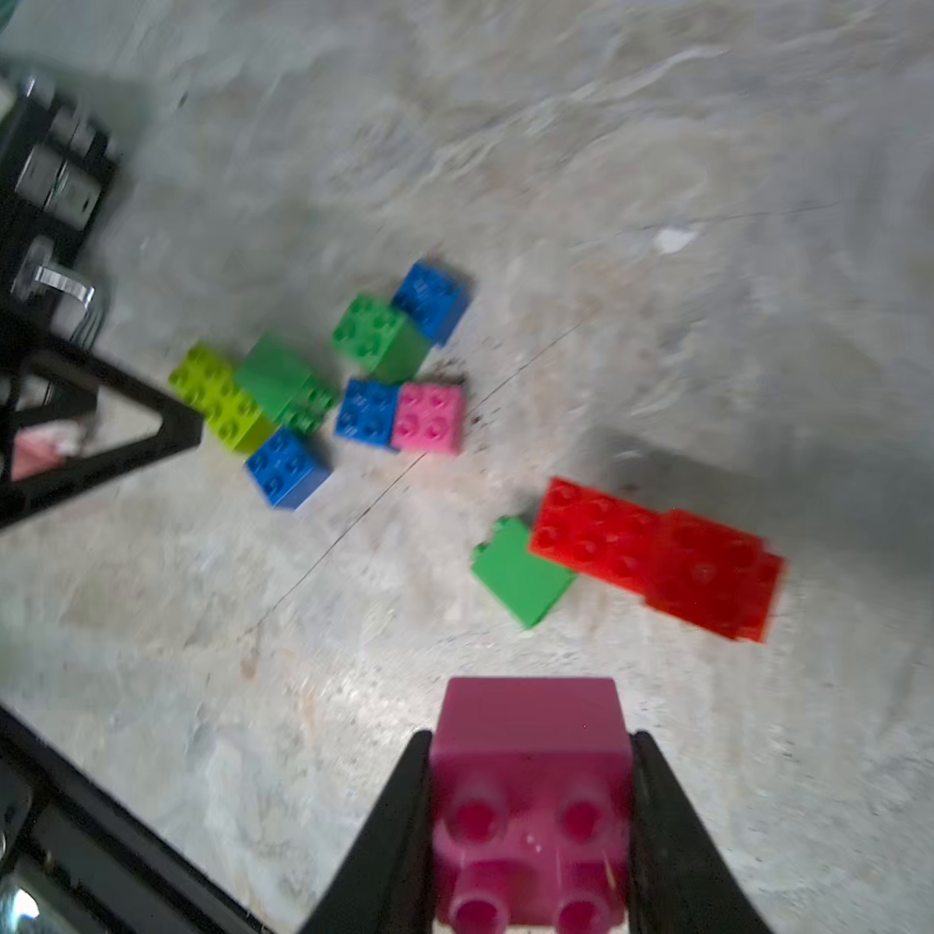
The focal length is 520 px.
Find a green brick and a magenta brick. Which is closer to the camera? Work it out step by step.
Green brick: pixel (520, 578), depth: about 24.2 cm
Magenta brick: pixel (528, 800), depth: about 7.9 cm
Compare the depths: 7.9 < 24.2
Answer: magenta brick
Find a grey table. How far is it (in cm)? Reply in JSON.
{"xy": [892, 404], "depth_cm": 25.8}
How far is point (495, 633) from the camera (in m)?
0.27
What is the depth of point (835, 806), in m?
0.23
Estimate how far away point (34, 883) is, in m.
0.29
